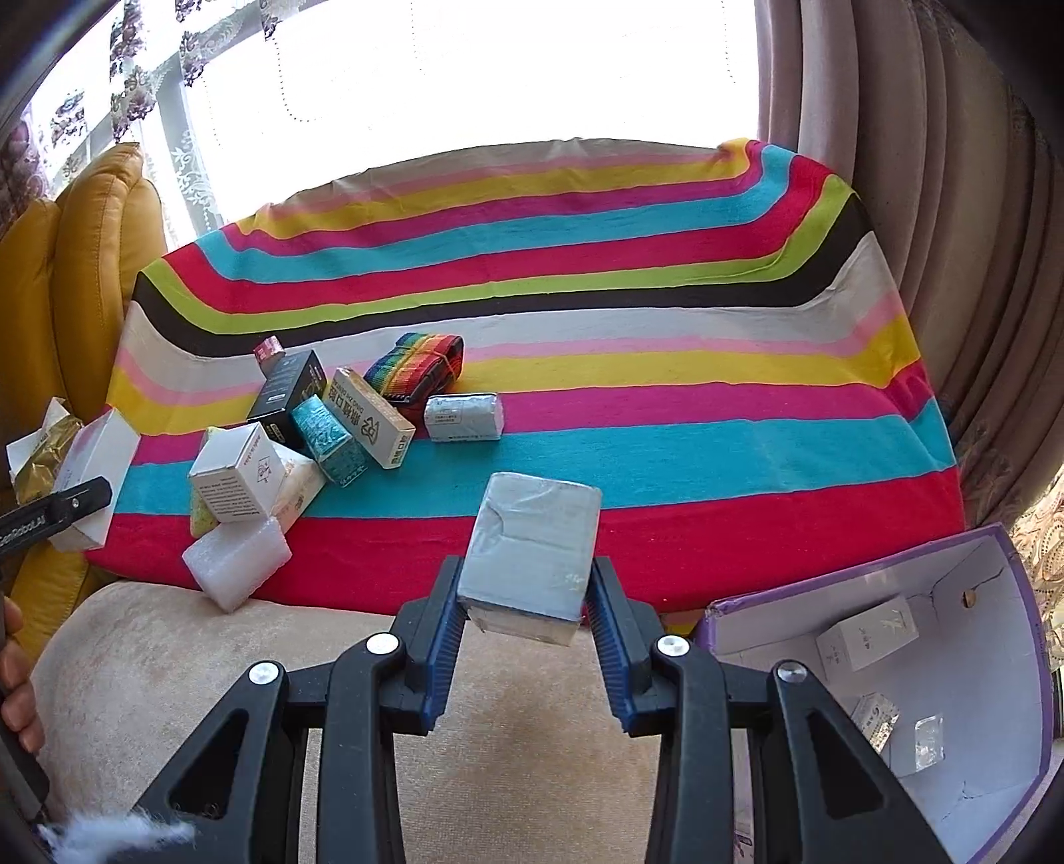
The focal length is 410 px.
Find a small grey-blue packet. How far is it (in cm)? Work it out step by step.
Location: (532, 552)
Opposite edges: (469, 544), (591, 569)
Size in the image = sqrt((591 - 469)^2 + (569 - 544)^2) = 125 px
Physical size: about 3.3 cm
Distance from the camera = focal length * physical size / size in the image = 410 * 3.3 / 125 = 10.8 cm
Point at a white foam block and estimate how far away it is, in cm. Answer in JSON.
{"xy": [237, 555], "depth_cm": 17.6}
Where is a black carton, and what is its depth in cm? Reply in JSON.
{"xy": [286, 393], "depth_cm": 26.8}
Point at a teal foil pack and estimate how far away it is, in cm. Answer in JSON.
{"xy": [330, 442], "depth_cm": 23.4}
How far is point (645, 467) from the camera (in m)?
0.238
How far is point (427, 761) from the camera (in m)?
0.104
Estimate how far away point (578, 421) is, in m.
0.270
